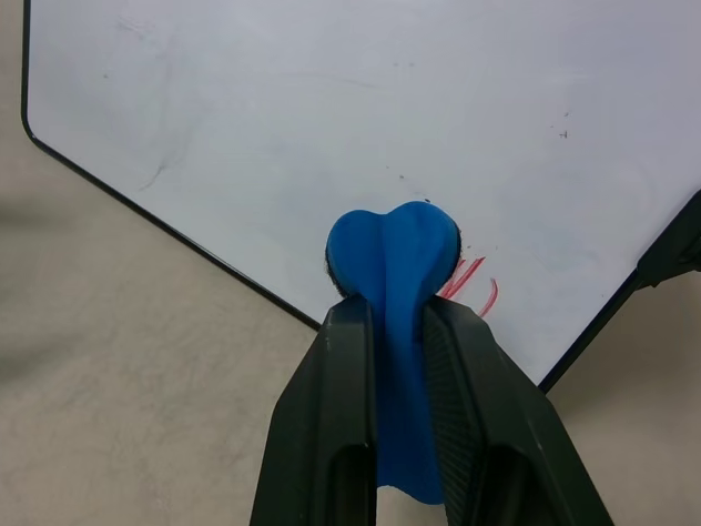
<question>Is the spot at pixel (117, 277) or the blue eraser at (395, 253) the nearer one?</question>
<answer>blue eraser at (395, 253)</answer>
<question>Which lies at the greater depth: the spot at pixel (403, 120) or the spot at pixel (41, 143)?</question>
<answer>spot at pixel (41, 143)</answer>
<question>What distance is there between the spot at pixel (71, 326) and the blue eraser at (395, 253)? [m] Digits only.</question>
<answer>0.153</answer>
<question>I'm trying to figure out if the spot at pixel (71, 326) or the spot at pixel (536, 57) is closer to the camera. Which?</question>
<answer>spot at pixel (536, 57)</answer>
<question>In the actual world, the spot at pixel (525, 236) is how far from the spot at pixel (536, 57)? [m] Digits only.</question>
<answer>0.060</answer>
